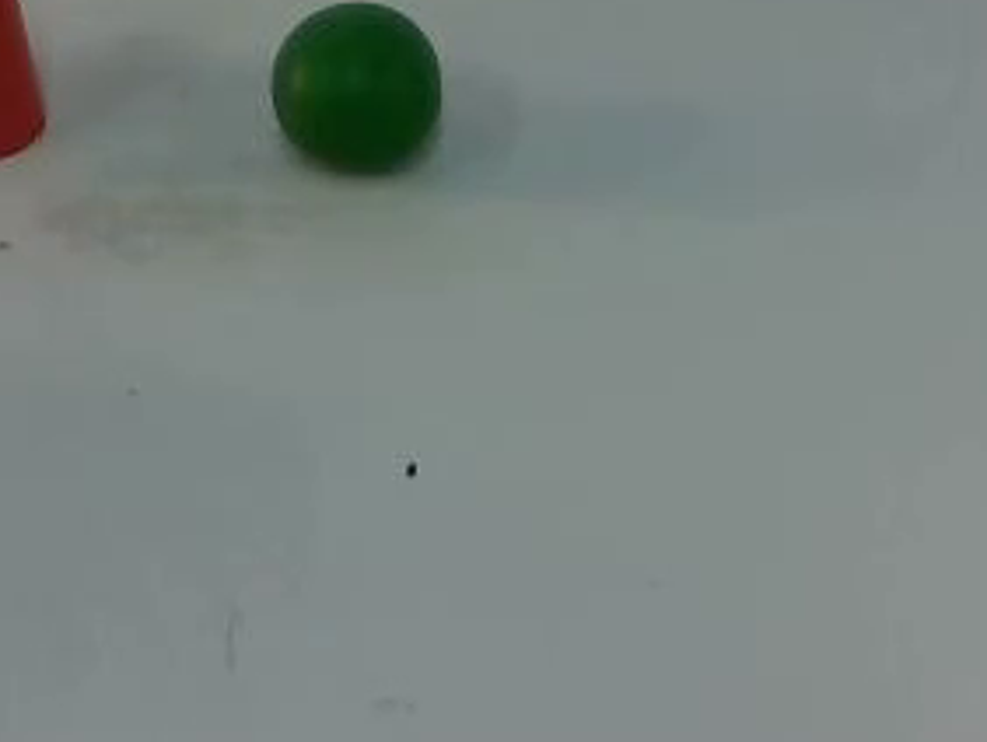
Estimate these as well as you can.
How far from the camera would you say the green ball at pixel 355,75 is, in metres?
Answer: 0.540 m
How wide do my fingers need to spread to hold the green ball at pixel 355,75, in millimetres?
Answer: 42 mm
